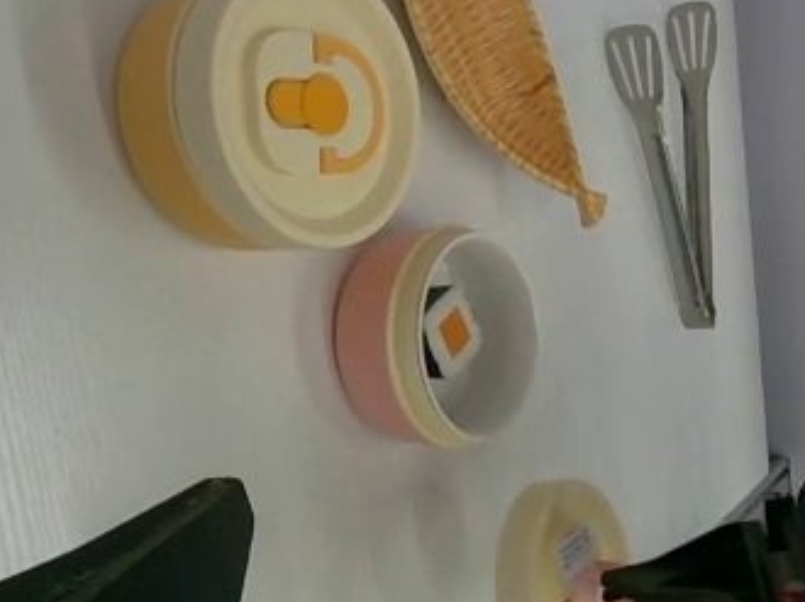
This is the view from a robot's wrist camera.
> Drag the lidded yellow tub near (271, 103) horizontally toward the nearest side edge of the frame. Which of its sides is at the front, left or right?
left
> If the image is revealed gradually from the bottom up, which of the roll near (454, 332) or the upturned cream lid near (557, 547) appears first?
the upturned cream lid
